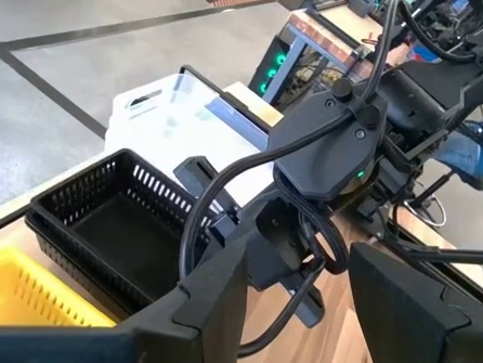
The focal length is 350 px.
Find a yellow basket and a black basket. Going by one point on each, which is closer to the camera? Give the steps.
Yellow basket: pixel (7, 293), depth: about 30.9 cm
Black basket: pixel (105, 220), depth: about 43.8 cm
Compare the depths: 30.9 < 43.8
Answer: yellow basket
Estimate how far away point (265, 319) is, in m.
0.49
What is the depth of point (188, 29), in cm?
279.5
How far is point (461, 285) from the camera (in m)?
0.75
